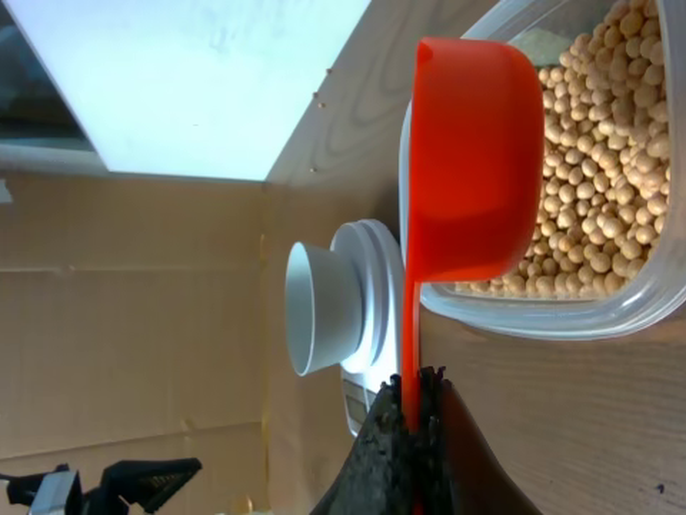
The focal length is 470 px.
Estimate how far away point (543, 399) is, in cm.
25.2
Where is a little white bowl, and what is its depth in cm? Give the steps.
Position in the image: (320, 279)
Opposite edges: (324, 249), (324, 366)
Span in the image = 366 − 249 = 117 px
Actual span ≈ 9.9 cm
Depth = focal length × actual span / span in the image = 470 × 9.9 / 117 = 39.8 cm
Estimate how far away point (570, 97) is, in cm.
17.4
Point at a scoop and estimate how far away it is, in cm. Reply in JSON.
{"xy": [486, 102], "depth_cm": 9.1}
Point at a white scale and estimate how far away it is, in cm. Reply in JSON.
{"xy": [366, 243], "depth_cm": 40.3}
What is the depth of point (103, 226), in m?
1.040
